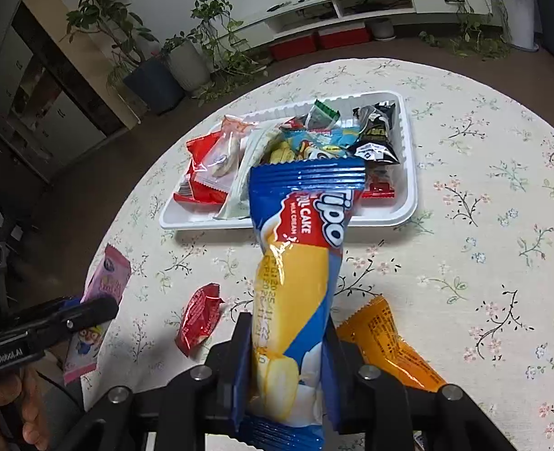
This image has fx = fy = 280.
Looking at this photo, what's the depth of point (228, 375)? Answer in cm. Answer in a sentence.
Looking through the camera, point (228, 375) is about 7.2 cm away.

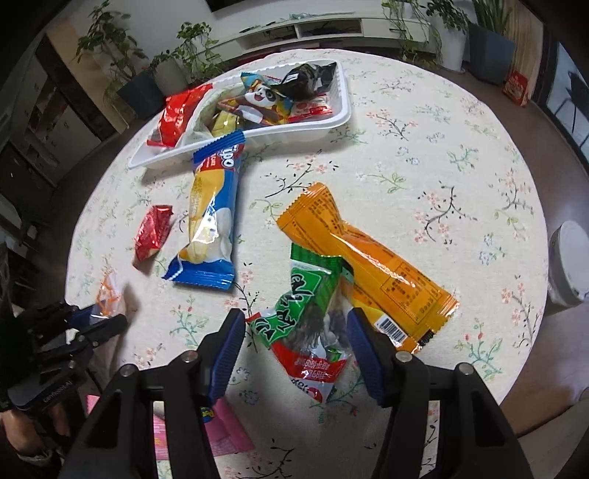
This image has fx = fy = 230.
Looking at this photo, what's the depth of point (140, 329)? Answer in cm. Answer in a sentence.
Looking through the camera, point (140, 329) is about 15.3 cm away.

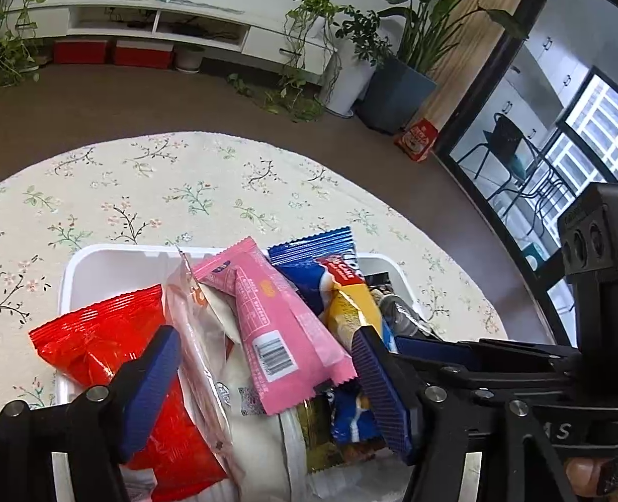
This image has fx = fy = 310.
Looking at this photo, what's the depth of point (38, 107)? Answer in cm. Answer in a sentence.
Looking through the camera, point (38, 107) is about 82.4 cm away.

